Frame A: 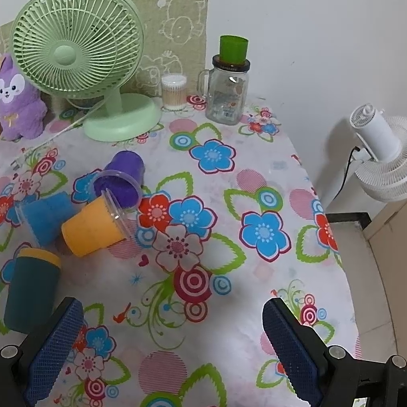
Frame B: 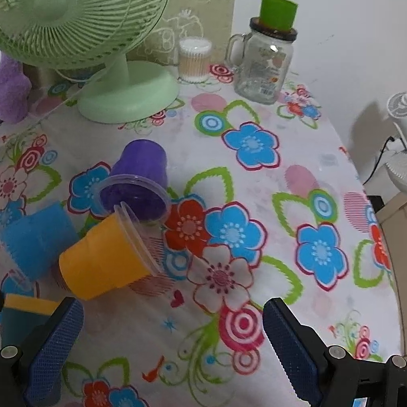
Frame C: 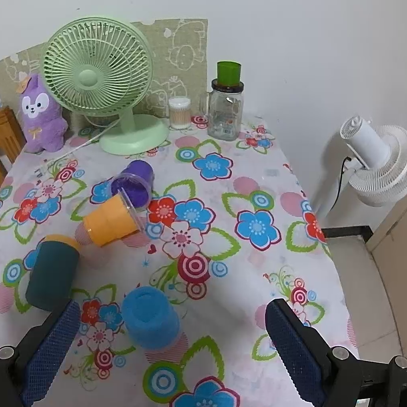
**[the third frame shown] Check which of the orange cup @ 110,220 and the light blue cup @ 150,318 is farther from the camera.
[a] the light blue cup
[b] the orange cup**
[b]

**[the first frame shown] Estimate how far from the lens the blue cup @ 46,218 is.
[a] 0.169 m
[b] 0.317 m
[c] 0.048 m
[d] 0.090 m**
[b]

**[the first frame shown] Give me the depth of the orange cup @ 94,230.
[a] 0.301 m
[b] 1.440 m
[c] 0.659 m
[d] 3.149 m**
[a]

